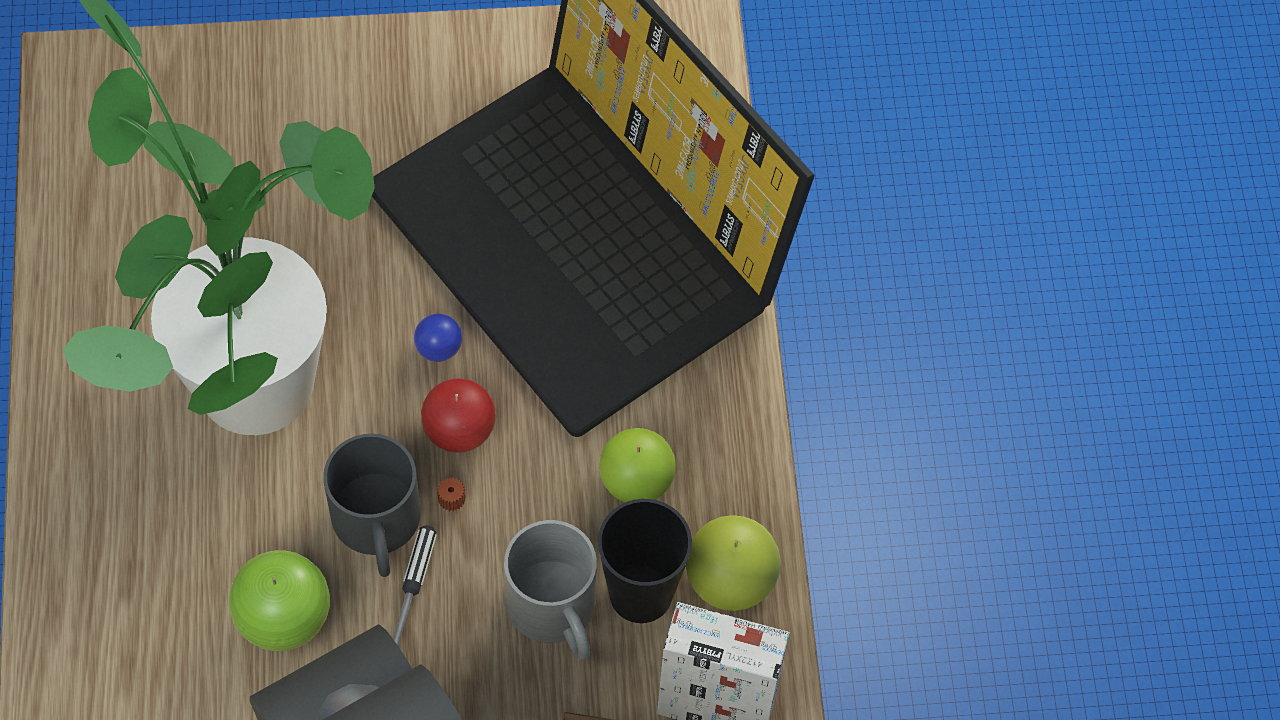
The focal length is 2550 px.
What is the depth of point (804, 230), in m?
3.15
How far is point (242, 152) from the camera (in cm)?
236.2
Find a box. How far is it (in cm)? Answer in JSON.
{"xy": [719, 667], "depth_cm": 199.0}
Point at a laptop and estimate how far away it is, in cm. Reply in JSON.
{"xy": [605, 210], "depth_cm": 232.9}
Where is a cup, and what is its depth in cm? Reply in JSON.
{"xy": [643, 556], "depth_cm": 216.6}
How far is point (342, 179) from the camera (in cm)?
187.9
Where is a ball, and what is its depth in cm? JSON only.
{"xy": [438, 337], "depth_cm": 223.4}
